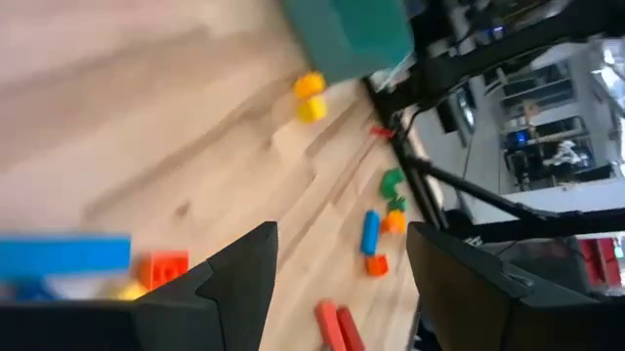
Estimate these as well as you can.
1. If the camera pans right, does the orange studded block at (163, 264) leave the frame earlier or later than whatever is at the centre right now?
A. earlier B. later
A.
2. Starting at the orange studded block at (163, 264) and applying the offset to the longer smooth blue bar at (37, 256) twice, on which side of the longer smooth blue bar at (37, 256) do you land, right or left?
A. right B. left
B.
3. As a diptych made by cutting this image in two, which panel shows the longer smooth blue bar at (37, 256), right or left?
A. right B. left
B.
